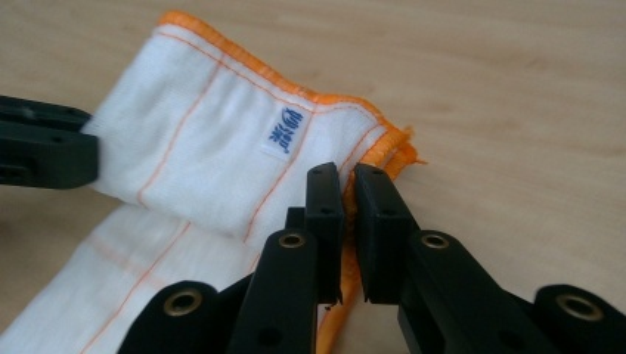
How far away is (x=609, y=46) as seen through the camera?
206 mm

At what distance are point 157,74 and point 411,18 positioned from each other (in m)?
0.214

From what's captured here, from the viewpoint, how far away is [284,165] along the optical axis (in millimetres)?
110

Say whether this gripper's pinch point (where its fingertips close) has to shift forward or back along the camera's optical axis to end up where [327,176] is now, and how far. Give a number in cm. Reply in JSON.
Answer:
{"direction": "back", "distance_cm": 1.8}

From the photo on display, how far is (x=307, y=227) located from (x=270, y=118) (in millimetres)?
59

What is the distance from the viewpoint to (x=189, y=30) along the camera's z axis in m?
0.114

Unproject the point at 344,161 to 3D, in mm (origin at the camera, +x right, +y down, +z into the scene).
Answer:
(11, -5, 111)

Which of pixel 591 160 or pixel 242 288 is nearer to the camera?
pixel 242 288

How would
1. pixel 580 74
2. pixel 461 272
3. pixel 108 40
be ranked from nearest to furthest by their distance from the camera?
pixel 461 272
pixel 580 74
pixel 108 40

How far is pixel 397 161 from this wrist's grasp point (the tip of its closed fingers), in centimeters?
3.4

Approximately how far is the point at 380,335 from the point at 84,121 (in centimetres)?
15.3

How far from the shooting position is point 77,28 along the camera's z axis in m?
0.313

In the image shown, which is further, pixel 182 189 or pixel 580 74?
pixel 580 74

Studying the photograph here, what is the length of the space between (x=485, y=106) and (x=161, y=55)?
0.564 feet

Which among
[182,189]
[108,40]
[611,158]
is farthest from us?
[108,40]

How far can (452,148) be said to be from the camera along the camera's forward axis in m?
0.173

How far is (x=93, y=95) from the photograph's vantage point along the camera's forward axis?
24.3cm

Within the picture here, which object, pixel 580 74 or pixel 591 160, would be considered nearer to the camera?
pixel 591 160

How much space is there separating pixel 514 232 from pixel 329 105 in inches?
3.94

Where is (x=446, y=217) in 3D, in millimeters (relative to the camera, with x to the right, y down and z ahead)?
(63, 19, 150)

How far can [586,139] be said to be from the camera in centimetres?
16.6

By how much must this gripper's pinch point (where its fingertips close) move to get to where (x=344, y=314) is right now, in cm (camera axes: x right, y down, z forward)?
(0.4, 4.9, 1.5)

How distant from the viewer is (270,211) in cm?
10.1

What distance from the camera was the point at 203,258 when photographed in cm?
12.7

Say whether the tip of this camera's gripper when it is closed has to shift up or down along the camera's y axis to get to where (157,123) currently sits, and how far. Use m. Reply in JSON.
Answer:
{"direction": "up", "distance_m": 0.025}

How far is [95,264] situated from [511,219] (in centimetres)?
19.8

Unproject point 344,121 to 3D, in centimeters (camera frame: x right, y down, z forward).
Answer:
(1.2, -2.0, 11.7)
